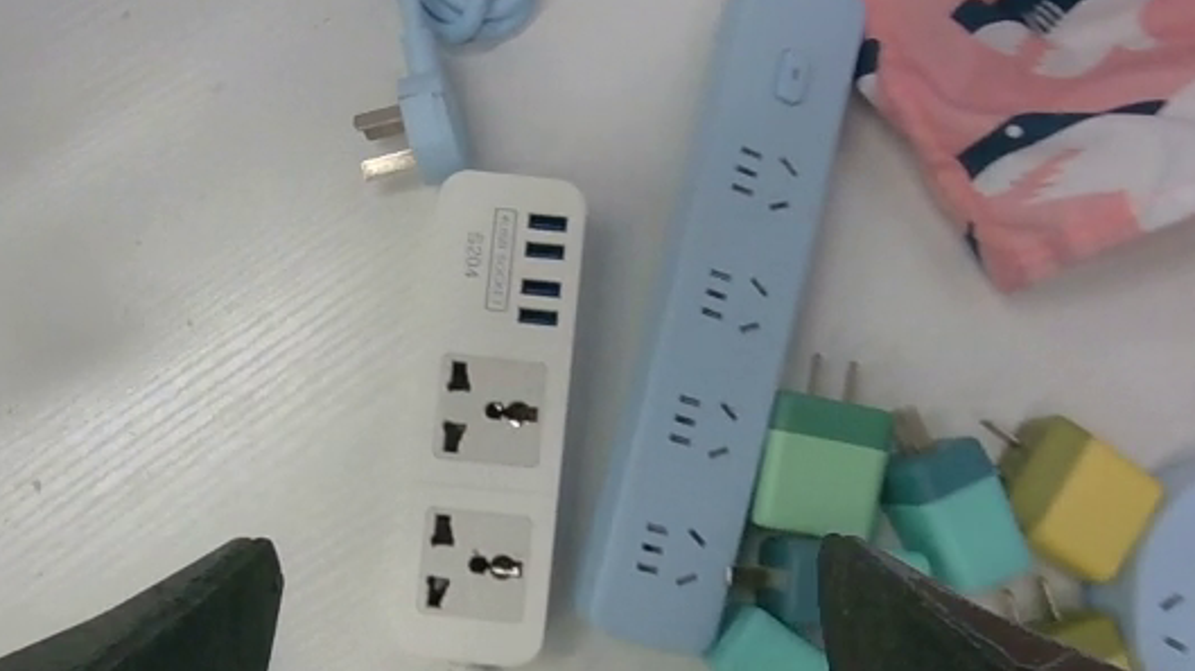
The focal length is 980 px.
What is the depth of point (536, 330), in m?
0.315
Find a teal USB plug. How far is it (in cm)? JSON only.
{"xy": [947, 507], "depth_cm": 30.3}
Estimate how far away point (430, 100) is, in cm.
31.4
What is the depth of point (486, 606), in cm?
30.9
